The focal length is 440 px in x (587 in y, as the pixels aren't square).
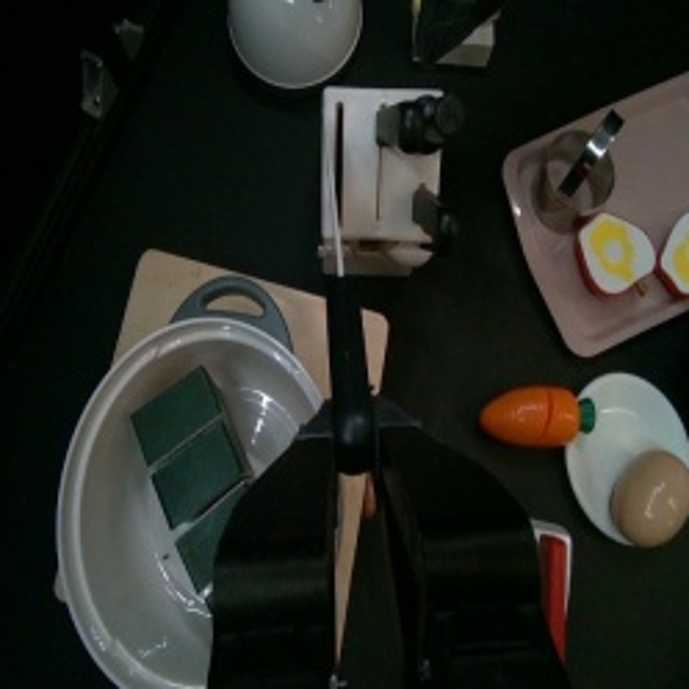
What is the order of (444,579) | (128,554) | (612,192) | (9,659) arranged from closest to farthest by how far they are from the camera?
1. (444,579)
2. (128,554)
3. (9,659)
4. (612,192)

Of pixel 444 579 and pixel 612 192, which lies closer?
pixel 444 579

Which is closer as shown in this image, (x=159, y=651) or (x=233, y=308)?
(x=159, y=651)

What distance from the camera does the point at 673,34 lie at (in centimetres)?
39.3

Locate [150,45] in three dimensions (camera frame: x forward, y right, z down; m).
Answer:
(0.379, -0.170, -0.197)

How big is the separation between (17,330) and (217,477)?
0.862ft

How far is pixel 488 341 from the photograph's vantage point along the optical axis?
34.7cm

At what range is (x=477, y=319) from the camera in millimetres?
350

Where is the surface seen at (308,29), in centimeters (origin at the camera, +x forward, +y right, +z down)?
(34.5, -2.9, -18.8)

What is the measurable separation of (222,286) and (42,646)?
273 millimetres

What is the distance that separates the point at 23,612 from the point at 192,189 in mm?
275

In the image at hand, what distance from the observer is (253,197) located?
1.205 feet

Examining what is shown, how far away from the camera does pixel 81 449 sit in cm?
17.5

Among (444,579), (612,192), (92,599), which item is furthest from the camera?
(612,192)

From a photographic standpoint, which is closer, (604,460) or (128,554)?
(128,554)

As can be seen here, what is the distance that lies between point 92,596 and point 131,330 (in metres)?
0.107

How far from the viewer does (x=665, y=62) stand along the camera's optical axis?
0.389 meters

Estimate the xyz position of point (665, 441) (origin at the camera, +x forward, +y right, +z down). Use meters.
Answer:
(0.329, 0.245, 0.056)

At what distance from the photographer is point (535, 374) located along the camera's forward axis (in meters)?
0.343

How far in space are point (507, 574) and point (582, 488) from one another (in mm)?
295

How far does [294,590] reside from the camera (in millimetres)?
70

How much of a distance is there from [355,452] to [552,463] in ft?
0.895

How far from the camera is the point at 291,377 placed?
18.7 cm
